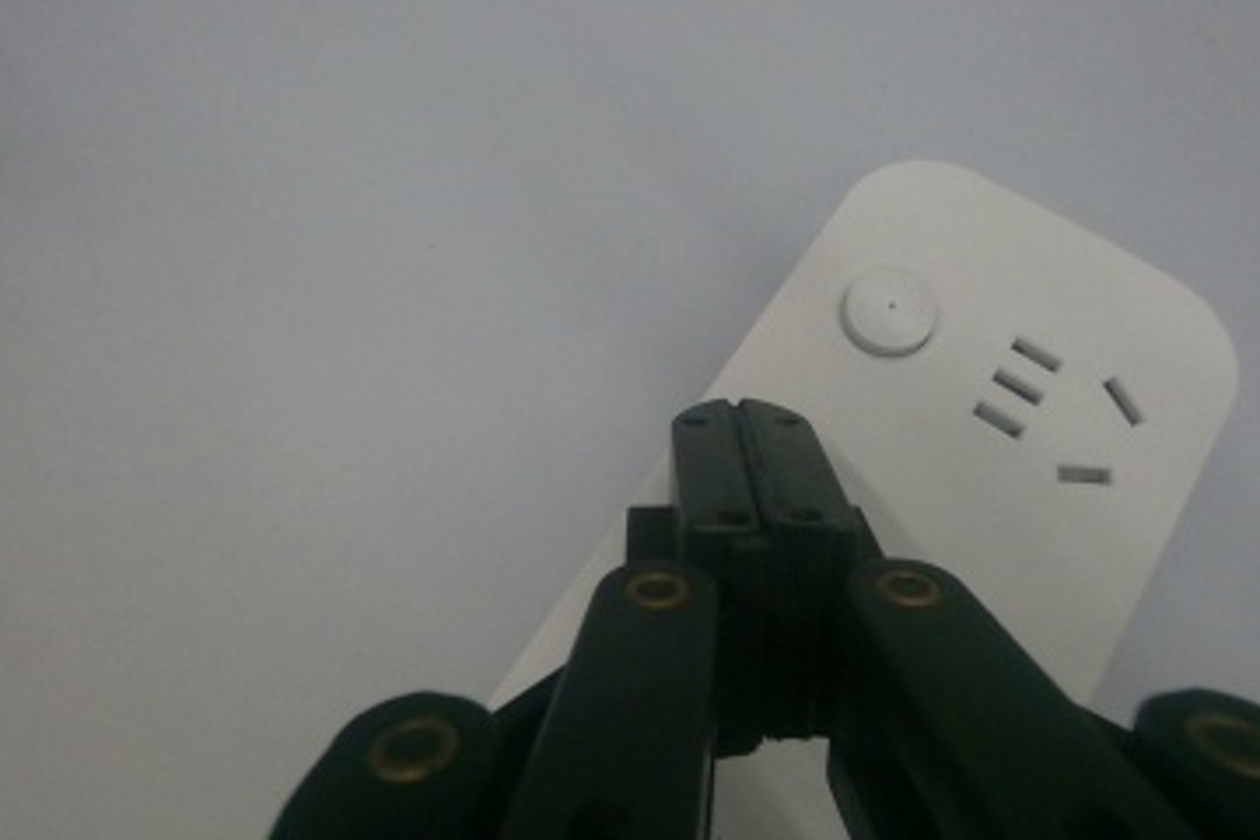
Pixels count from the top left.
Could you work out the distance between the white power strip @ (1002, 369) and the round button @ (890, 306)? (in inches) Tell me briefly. Between the white power strip @ (1002, 369) and the round button @ (890, 306), the distance is 0.8 in.
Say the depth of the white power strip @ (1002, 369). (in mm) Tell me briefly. The z-distance from the camera to the white power strip @ (1002, 369) is 116 mm.
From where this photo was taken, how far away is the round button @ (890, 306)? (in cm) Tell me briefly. Along the camera's viewing axis, the round button @ (890, 306) is 11.9 cm out.
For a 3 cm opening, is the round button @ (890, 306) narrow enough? yes
